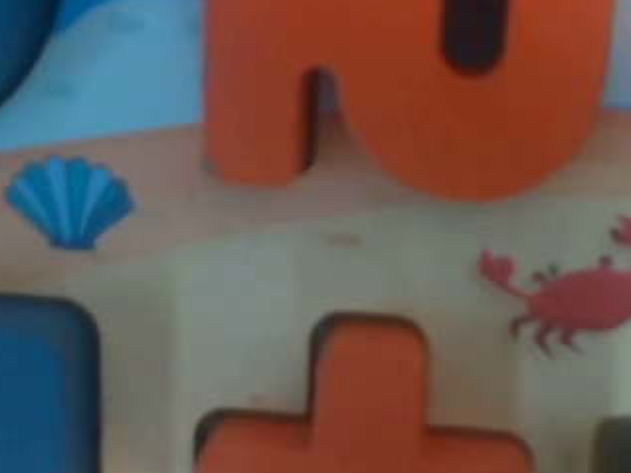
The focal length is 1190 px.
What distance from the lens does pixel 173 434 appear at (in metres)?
0.13

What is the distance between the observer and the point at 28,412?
123 mm

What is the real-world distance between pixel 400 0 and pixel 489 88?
0.037 feet

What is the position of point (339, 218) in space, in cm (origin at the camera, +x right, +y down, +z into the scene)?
(0.2, -0.2, 12.0)

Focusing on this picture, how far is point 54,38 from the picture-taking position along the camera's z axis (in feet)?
0.39

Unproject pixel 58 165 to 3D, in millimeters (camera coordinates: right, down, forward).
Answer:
(-26, -7, 123)

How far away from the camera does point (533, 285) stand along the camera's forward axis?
0.392ft

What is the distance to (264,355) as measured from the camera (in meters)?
0.12

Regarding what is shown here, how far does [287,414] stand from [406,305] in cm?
1.8

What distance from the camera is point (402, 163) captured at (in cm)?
11.2

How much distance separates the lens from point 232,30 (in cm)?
11.1

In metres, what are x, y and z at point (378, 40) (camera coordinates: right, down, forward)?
(0.006, -0.018, 0.109)

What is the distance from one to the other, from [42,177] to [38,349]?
0.057 feet

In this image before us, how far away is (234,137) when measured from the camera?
11.4cm

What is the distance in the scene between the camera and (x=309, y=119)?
115 millimetres

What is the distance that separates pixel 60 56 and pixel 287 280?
3.1 centimetres
